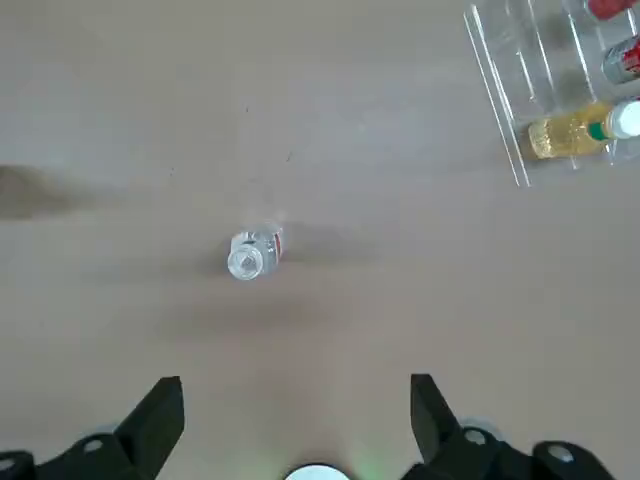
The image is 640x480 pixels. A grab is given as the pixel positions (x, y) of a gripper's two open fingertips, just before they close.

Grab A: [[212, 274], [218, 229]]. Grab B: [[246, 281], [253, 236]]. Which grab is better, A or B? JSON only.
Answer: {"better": "B", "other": "misses"}

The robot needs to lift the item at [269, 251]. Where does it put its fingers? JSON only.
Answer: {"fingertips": [[233, 239], [273, 277]]}

